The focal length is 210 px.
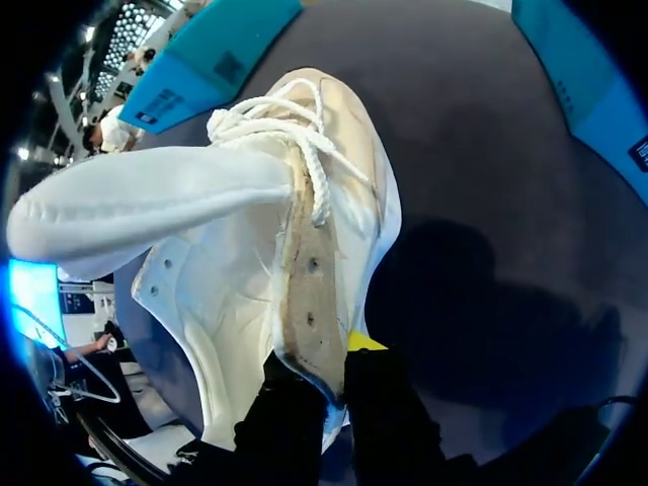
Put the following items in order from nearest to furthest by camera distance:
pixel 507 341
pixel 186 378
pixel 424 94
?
pixel 507 341 < pixel 424 94 < pixel 186 378

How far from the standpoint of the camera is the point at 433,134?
138 mm

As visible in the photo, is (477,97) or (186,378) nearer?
(477,97)

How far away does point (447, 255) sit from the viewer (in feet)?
0.436

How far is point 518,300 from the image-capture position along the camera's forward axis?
0.111 m

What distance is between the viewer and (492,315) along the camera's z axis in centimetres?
11.8

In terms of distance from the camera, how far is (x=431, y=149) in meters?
0.138

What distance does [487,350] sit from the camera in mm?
116

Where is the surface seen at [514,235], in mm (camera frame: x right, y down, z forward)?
(127, -10, 115)

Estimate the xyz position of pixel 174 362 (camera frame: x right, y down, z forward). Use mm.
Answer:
(-279, 194, 243)

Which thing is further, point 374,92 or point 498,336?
point 374,92

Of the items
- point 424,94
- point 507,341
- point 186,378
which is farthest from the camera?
point 186,378

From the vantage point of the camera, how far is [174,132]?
287 millimetres

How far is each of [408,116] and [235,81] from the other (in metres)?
0.244

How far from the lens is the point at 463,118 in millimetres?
129

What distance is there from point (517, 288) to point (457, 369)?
0.075 metres

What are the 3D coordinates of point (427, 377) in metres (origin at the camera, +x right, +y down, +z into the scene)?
(0.068, 0.097, 0.130)

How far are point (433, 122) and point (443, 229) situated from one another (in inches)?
3.52

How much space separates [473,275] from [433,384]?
88 millimetres

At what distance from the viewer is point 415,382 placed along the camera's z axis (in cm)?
13.3

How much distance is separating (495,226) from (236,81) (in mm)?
346

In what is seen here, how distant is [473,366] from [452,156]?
15.9cm

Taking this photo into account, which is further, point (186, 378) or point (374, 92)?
point (186, 378)
